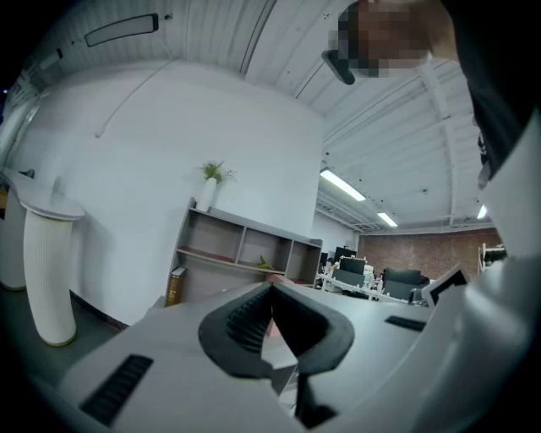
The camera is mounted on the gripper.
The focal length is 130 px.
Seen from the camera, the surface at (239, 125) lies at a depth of 33.8 inches.
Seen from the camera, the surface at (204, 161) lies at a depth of 29.2 inches.
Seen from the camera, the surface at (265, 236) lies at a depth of 33.1 inches.
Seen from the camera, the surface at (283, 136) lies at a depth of 39.5 inches.
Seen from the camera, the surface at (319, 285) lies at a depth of 129.5 inches.
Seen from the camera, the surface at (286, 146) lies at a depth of 39.4 inches.
